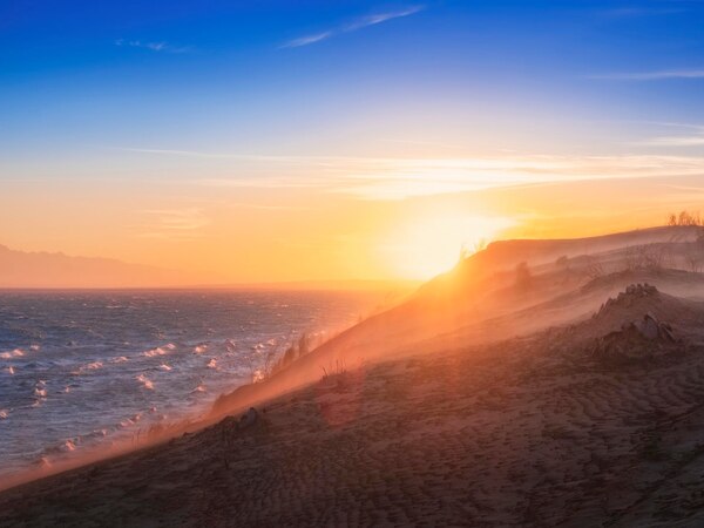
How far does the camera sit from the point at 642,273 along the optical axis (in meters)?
25.7

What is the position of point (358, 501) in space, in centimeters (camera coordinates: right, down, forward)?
(10, 378, 1043)

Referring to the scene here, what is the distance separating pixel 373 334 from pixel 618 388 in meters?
21.8

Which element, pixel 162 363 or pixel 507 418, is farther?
pixel 162 363

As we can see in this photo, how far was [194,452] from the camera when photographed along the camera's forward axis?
15.6 meters

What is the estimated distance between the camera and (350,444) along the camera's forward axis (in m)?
13.7

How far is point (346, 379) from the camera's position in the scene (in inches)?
774

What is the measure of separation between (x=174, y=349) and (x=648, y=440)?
5522 centimetres

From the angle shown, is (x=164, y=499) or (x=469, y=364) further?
(x=469, y=364)

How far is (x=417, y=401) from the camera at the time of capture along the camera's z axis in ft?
51.8

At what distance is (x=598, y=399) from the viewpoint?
1264 centimetres

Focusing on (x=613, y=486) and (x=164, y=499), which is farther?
(x=164, y=499)

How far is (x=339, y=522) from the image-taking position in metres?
9.74

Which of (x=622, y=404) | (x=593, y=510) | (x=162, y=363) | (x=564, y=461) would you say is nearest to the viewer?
(x=593, y=510)

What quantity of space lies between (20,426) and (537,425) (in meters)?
26.8

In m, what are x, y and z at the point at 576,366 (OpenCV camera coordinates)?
(5.23, 2.39, 15.24)

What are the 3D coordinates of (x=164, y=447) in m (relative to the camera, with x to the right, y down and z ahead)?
(-4.81, 4.72, 16.92)

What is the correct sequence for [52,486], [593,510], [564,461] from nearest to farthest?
[593,510] → [564,461] → [52,486]

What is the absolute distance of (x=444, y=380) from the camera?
17.2 meters

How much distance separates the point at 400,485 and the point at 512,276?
95.6ft

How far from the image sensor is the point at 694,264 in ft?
94.7

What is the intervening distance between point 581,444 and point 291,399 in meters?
9.92

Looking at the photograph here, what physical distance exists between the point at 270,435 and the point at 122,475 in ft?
11.1
